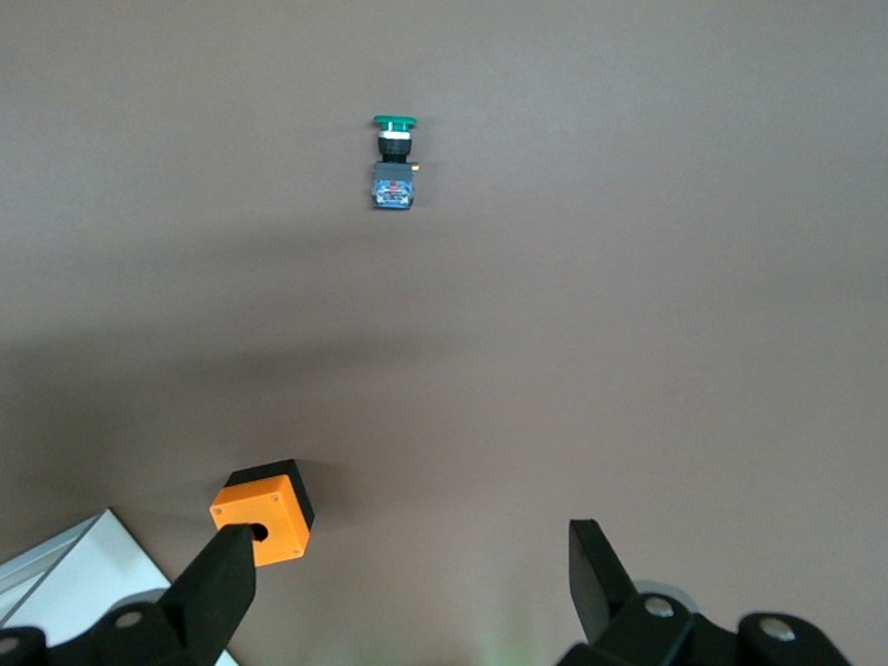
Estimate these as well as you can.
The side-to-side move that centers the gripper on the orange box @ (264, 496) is six inches to the left.
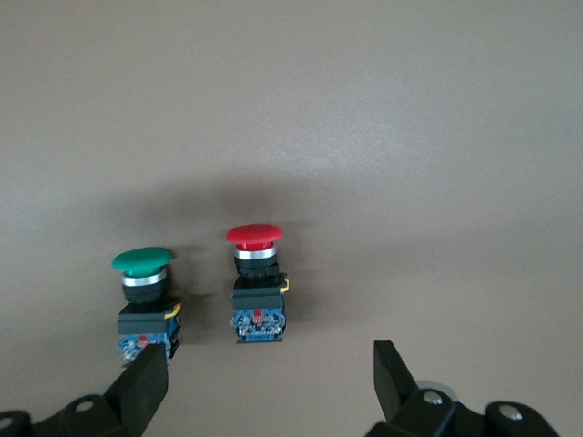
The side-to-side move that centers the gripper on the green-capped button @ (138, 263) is four inches to the left.
